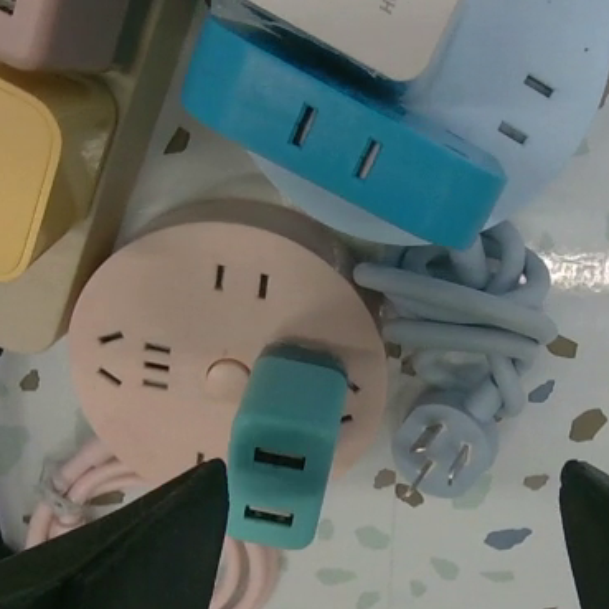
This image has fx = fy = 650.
A point one quarter of the way from the light blue round power strip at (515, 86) toward the socket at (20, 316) lies on which side of the light blue round power strip, right or left?
Answer:
left
With y pointing up, when moving the mouse from the teal plug at (289, 420) to the light blue round power strip, is the vertical offset negative or positive?
Answer:
positive
In a camera frame with z pointing forward, is the z-offset from the yellow plug at (2, 142) to the socket positive or negative?
Answer:
positive
If pixels are streamed from the bottom row upward, does the teal plug at (289, 420) arrive before the socket?
Answer:
yes
Which sideways error, left or right from the camera's view, does the socket have when the gripper is the reference?
Answer:
left
Would pushing the light blue round power strip to the right, as seen from the camera, move it toward the teal plug at (289, 420)?
Answer:
no
